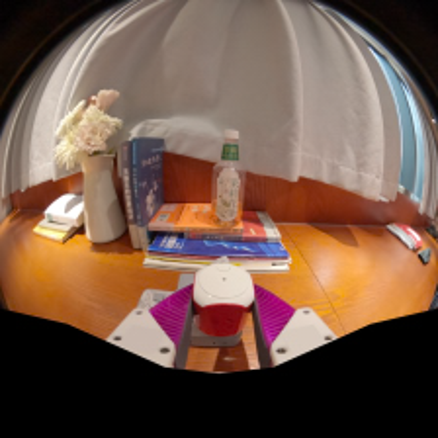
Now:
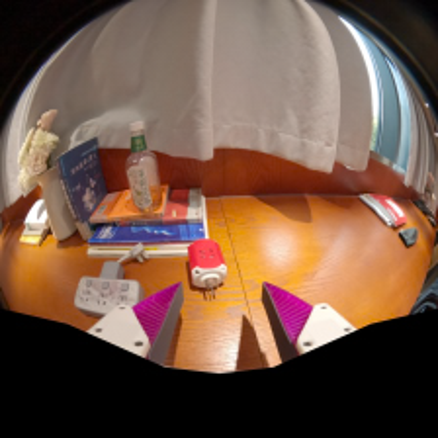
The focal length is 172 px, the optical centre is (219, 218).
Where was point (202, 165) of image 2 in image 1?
[270, 189]
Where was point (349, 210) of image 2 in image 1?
[381, 238]
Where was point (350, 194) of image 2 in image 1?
[380, 224]
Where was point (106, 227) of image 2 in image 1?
[169, 237]
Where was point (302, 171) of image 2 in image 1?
[347, 202]
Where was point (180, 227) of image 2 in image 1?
[260, 245]
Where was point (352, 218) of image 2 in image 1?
[385, 244]
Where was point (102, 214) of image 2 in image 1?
[166, 222]
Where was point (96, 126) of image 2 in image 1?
[165, 126]
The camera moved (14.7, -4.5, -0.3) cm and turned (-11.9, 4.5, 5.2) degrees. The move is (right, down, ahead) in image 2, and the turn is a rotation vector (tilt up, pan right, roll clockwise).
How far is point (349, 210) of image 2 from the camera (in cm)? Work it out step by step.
Match in image 1: (381, 238)
Lens distortion: too large to triangulate
Depth ≈ 49.5 cm
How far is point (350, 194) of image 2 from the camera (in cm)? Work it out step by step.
Match in image 1: (380, 224)
Lens distortion: too large to triangulate
Depth ≈ 59.6 cm
